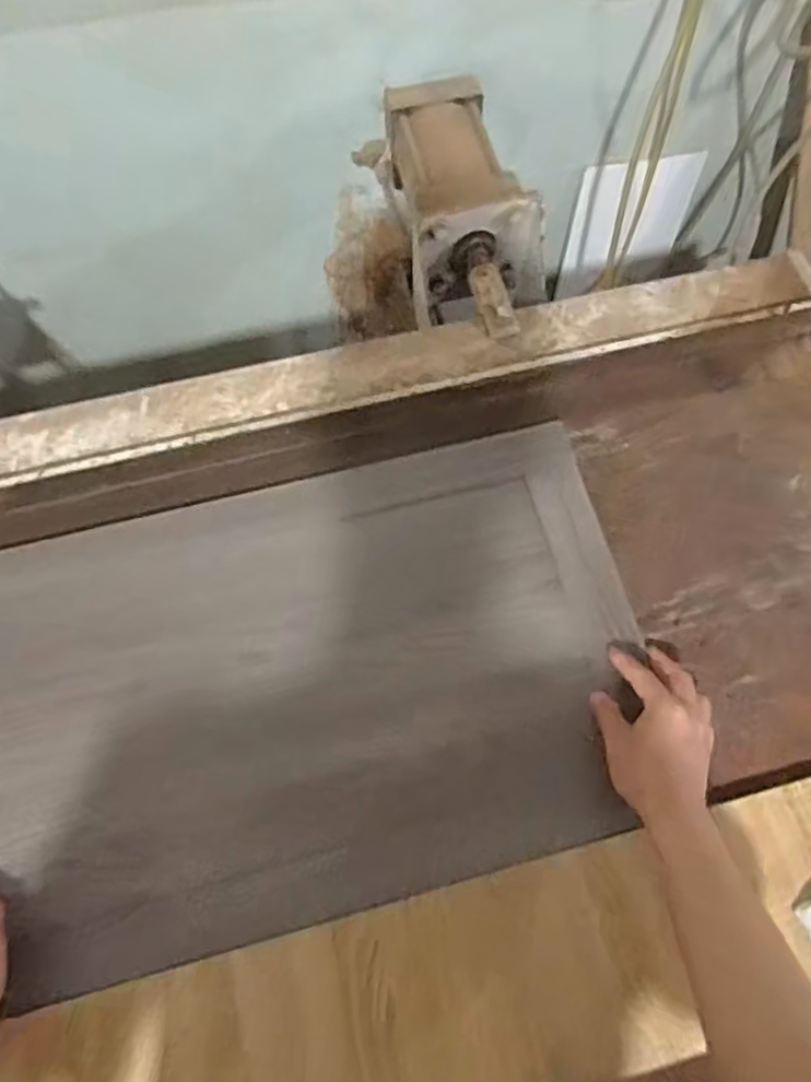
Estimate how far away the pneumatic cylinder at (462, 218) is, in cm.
80.4
